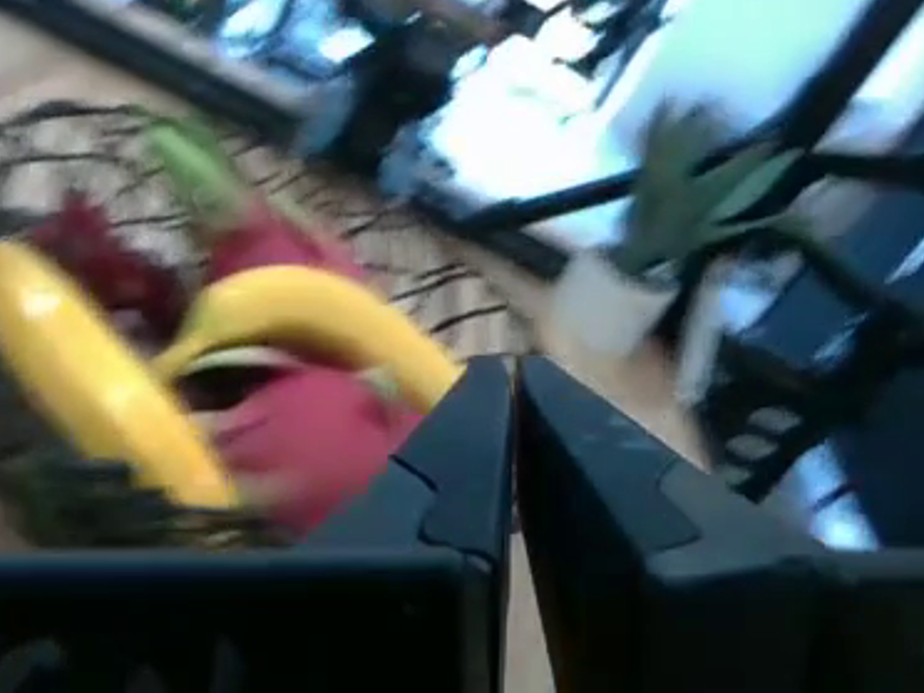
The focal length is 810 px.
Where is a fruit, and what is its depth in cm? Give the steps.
Location: (286, 306)
Edges: (188, 317), (442, 349)
Apparent span = sqrt((442 - 188)^2 + (349 - 317)^2) = 256 px
Actual span: about 12.6 cm
Depth = focal length * actual span / apparent span = 810 * 12.6 / 256 = 39.9 cm
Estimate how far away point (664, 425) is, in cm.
69.8
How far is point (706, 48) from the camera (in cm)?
372.8
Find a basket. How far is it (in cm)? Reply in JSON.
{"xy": [70, 145], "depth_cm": 43.5}
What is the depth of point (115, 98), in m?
0.707
